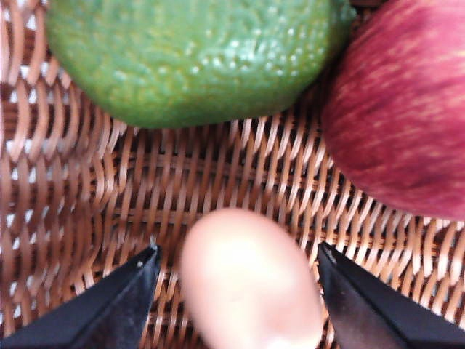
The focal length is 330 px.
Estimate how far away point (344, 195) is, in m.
0.14
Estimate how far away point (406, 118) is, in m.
0.07
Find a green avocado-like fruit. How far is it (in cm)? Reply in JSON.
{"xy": [192, 58], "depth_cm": 7.6}
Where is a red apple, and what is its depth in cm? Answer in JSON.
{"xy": [400, 110], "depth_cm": 7.4}
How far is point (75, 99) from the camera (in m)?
0.10
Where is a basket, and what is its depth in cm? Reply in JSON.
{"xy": [87, 211], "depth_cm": 11.9}
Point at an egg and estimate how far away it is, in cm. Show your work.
Pixel: (251, 280)
Edge pixels: (180, 278), (314, 278)
Span in pixels = 314 - 180 = 134 px
Real span ≈ 4.3 cm
Distance from the camera = focal length · real span / span in pixels = 330 · 4.3 / 134 = 10.6 cm
